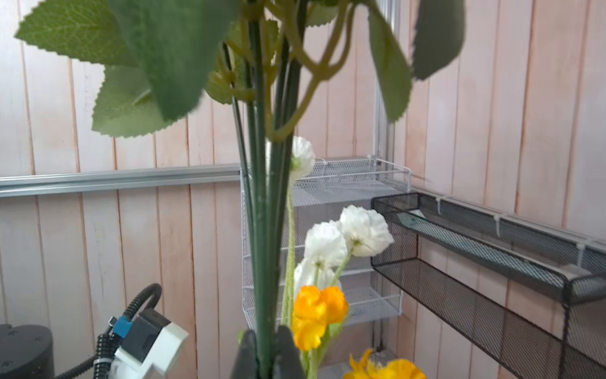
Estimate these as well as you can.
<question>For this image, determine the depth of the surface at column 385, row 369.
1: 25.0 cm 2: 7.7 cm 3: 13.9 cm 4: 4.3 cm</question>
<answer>1</answer>
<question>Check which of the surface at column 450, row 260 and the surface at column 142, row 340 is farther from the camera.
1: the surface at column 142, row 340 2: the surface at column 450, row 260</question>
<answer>2</answer>
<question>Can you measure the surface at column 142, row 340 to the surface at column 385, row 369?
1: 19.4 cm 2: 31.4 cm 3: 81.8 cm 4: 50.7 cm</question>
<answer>1</answer>
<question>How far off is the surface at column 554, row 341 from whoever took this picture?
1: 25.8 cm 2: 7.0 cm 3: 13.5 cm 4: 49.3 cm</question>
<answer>4</answer>
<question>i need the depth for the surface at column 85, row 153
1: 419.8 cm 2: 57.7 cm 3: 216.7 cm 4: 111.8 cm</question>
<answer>2</answer>
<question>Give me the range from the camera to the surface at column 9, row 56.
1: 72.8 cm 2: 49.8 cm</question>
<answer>2</answer>
